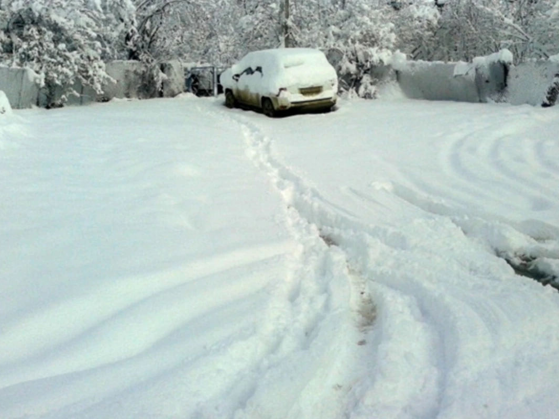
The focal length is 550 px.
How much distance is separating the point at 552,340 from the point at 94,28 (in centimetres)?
1734

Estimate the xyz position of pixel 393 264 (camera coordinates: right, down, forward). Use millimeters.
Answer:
(880, 424, 4277)

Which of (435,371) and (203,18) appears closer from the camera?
(435,371)

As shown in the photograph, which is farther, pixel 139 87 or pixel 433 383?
pixel 139 87

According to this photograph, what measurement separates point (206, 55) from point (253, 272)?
25492mm

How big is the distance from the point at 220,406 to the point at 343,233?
8.87 ft

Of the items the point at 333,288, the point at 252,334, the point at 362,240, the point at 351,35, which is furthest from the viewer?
the point at 351,35

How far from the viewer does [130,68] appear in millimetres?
19773

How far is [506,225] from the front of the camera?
4.84 metres

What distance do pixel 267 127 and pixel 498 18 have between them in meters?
10.4

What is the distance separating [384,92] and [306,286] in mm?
13966

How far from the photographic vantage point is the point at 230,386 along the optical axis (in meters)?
2.76

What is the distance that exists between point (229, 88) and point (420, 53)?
9.98 meters

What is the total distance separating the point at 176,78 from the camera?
2079cm

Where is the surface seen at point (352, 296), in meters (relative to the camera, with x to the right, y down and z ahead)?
(0.51, 0.61, 3.88)

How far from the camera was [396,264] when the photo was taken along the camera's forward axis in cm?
425

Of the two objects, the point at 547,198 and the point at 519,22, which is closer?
the point at 547,198

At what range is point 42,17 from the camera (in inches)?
646

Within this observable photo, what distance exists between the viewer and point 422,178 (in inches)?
262

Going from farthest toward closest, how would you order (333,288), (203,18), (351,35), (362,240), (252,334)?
(203,18) → (351,35) → (362,240) → (333,288) → (252,334)

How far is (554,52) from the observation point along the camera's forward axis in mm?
17172

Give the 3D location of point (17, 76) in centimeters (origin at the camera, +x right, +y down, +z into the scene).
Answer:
(-733, -373, 1565)

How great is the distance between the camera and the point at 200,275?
409cm
